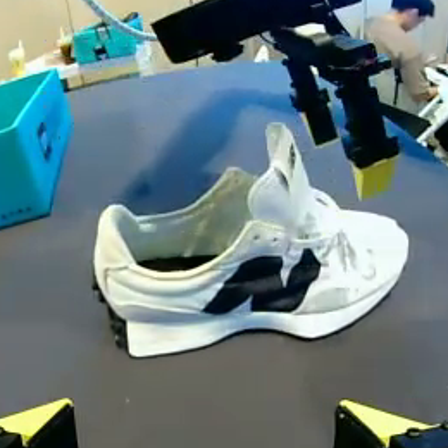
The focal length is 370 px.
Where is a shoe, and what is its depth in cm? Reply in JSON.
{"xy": [264, 255], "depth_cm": 26.2}
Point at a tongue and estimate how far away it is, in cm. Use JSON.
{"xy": [278, 195], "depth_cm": 24.1}
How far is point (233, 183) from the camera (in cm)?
28.7
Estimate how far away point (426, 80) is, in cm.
147.1
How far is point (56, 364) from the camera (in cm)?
30.5
